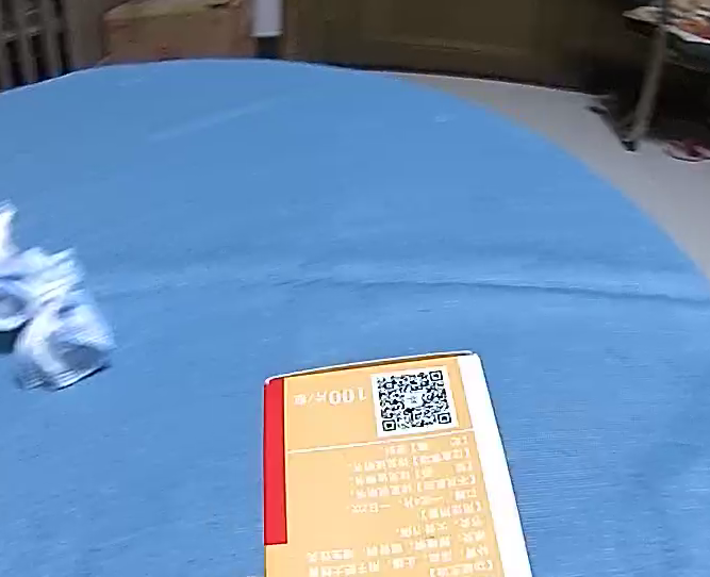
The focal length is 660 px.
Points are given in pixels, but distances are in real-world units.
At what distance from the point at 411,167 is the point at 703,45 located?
1.831 meters

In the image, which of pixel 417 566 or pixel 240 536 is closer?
pixel 417 566

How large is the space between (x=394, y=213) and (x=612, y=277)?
0.135 metres

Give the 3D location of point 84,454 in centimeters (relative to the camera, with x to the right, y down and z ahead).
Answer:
(-11.3, 6.4, 24.9)

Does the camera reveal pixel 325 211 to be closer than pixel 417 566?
No

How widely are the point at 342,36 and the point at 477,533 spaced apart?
2.659 metres

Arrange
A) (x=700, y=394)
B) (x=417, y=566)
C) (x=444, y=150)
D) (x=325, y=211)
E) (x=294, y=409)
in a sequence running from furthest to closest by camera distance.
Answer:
(x=444, y=150) → (x=325, y=211) → (x=700, y=394) → (x=294, y=409) → (x=417, y=566)

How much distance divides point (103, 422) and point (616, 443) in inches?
8.69

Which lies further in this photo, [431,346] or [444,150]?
[444,150]

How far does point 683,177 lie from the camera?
6.490ft

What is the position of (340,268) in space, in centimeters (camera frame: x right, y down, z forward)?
(-0.8, -1.1, 35.3)

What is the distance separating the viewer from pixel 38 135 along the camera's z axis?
53.0cm

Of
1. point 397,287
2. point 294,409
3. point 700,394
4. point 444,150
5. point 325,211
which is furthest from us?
point 444,150

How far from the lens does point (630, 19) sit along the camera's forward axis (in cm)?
206.9

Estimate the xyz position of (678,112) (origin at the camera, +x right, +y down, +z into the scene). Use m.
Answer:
(1.323, -0.803, 2.458)

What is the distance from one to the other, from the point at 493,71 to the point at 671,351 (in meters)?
2.499

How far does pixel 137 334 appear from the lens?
0.309 meters

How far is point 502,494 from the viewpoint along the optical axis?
10.9cm

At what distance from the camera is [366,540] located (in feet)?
0.347

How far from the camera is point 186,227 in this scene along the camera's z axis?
1.276 feet

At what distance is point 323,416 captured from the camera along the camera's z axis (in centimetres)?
12.7

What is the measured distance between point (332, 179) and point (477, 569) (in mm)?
361

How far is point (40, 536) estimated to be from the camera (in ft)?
0.712
